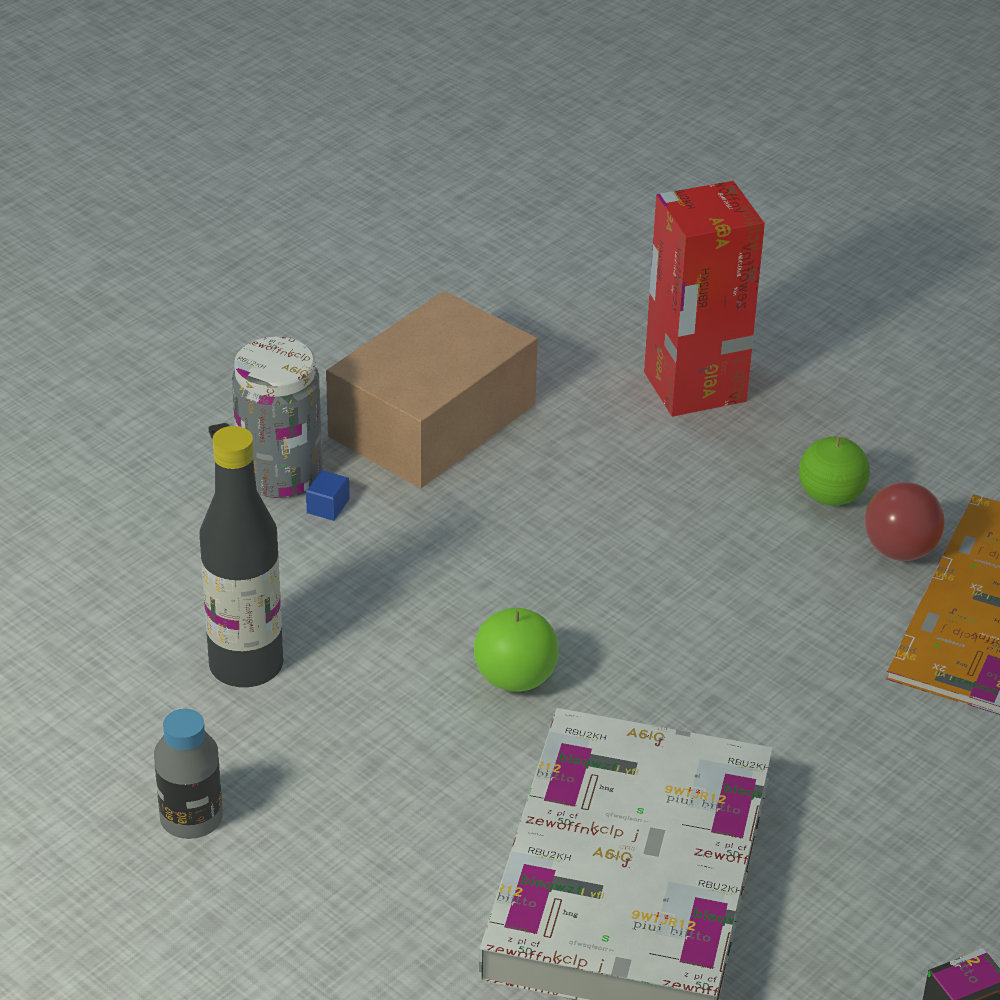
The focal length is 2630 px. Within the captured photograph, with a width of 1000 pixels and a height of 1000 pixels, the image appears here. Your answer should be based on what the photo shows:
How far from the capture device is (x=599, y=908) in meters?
1.879

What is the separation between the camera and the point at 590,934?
186.1cm

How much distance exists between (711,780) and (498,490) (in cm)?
41.1

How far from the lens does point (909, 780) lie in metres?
2.030

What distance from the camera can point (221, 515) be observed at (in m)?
1.995

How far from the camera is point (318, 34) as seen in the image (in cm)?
286.8

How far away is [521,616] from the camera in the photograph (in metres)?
2.072

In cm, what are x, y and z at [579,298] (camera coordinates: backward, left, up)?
(-250.4, -7.6, 19.2)

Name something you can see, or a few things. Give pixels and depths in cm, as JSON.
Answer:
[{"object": "block", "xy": [327, 495], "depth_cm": 223.5}]

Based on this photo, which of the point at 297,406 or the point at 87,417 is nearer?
the point at 297,406

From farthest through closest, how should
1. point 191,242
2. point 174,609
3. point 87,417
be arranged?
point 191,242 → point 87,417 → point 174,609

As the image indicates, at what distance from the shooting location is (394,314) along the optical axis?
2479 mm

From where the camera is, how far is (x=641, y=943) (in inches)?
73.05

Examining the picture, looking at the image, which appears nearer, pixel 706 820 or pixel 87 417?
pixel 706 820

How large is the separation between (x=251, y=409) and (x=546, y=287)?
1.377 ft

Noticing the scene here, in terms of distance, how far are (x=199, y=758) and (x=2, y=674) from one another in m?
0.253

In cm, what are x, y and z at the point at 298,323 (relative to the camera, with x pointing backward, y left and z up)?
(-246.5, 18.9, 16.6)

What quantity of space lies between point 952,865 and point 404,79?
3.902ft
